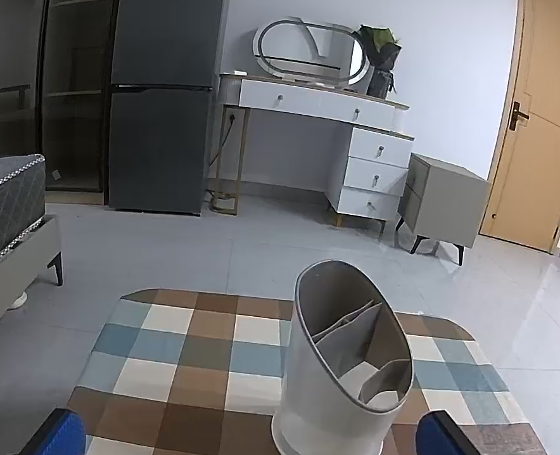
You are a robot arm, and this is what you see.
Q: Which object has the greater depth, pixel (481, 407) or pixel (84, 78)?
A: Pixel (84, 78)
Q: What is the range offset of pixel (528, 134) behind pixel (170, 131)?
A: 2.1 feet
Q: In three-dimensional space, how far apart are pixel (528, 134) and pixel (37, 18)?
A: 10.5 feet
Q: Estimate the distance that separates pixel (84, 78) and pixel (351, 173).
A: 4.8 feet
Q: Depth estimate for pixel (351, 173), please.
A: 6.6 feet
